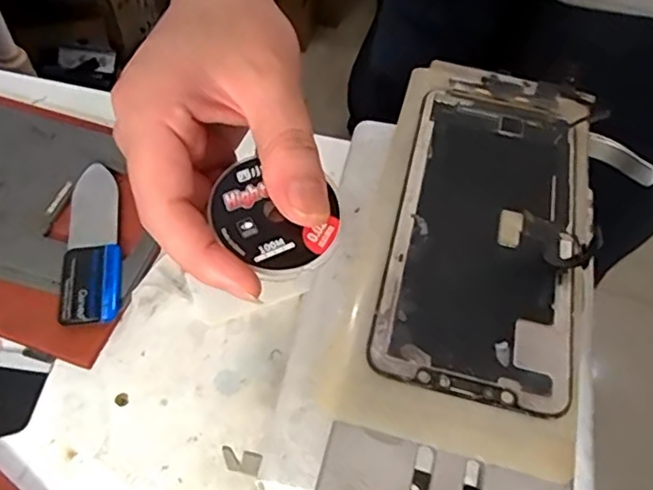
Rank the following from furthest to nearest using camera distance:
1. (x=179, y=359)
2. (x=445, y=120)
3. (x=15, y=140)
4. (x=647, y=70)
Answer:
(x=647, y=70) → (x=15, y=140) → (x=179, y=359) → (x=445, y=120)

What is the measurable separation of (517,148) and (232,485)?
222 millimetres

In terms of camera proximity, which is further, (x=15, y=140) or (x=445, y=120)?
(x=15, y=140)

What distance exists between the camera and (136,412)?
1.121 feet

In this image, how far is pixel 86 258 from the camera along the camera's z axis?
1.247 feet

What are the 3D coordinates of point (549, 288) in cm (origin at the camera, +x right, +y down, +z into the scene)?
(7.9, 1.5, 21.5)

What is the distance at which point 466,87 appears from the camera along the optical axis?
269 mm

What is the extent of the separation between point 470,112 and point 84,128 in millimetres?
301

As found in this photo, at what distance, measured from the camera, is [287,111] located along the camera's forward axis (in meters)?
0.22

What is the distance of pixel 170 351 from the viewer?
14.27 inches

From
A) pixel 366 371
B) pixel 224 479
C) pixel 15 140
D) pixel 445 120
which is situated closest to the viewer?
pixel 366 371

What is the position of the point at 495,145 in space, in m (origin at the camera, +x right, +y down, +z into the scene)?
(0.071, -0.042, 0.254)

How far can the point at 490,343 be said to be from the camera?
0.665ft

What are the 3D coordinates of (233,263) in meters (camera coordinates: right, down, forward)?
(-0.032, 0.006, 0.206)

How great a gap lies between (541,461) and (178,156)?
153mm

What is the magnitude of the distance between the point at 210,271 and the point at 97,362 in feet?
0.62

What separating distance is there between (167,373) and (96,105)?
0.23 metres

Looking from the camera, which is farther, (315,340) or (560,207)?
(315,340)

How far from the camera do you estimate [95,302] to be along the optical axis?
1.202 feet

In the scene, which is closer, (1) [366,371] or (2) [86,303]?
(1) [366,371]

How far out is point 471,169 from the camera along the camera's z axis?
0.24m

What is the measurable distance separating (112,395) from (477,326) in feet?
0.76

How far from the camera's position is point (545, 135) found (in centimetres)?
25.8
